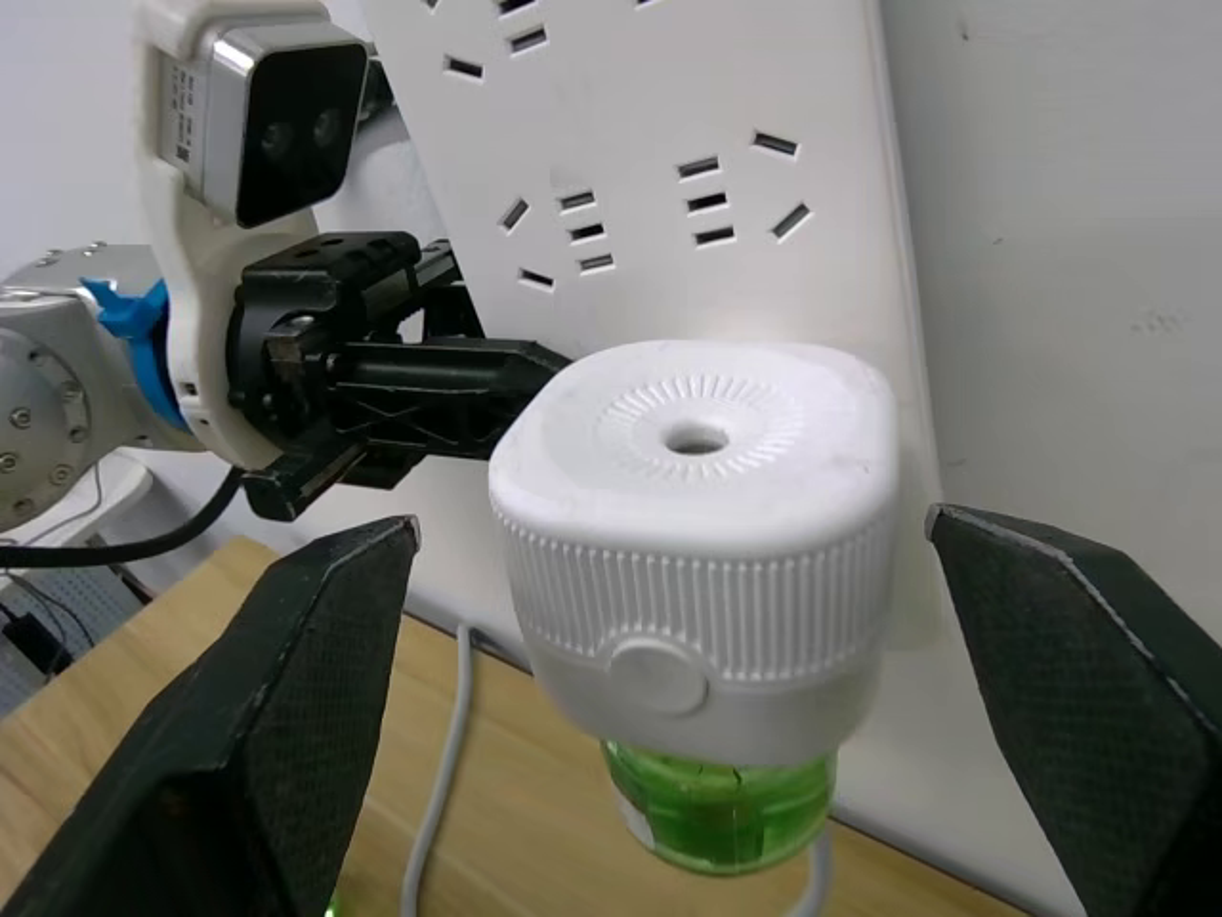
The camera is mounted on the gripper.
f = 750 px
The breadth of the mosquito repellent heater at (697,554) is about 5 centimetres.
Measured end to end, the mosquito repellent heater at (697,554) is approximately 10 centimetres.
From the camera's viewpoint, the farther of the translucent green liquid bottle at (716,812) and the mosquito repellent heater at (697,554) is the translucent green liquid bottle.
